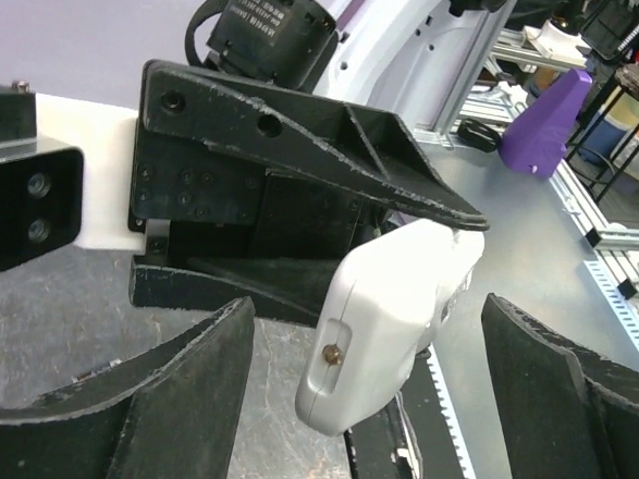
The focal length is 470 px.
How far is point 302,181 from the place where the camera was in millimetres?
204

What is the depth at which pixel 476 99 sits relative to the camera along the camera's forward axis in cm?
101.9

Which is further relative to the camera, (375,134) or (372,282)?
(375,134)

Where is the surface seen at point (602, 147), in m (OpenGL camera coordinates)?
(1.617, 0.529, -2.504)

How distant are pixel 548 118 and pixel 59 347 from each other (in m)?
0.803

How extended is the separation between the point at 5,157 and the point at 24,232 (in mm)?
29

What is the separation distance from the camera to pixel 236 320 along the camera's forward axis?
131 millimetres

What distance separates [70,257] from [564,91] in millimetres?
788

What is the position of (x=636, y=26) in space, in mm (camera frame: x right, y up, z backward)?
(2657, 1796, -3638)

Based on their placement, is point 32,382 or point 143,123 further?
point 32,382

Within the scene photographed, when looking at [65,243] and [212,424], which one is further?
[65,243]

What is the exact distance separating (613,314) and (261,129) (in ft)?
2.347

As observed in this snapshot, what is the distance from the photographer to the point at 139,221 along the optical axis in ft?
0.674

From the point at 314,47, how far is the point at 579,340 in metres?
0.576

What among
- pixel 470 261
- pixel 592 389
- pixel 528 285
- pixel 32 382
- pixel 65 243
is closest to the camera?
pixel 592 389

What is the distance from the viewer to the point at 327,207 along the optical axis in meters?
0.214

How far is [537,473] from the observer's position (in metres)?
0.095

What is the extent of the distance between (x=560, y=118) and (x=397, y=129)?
29.25 inches

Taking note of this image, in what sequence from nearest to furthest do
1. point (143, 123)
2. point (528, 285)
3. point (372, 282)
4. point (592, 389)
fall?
point (592, 389) < point (372, 282) < point (143, 123) < point (528, 285)

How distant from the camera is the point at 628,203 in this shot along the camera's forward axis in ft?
8.197

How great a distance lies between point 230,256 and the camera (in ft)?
0.719

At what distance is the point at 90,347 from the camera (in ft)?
1.591

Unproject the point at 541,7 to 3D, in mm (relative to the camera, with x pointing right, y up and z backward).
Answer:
(634, 666, -1272)
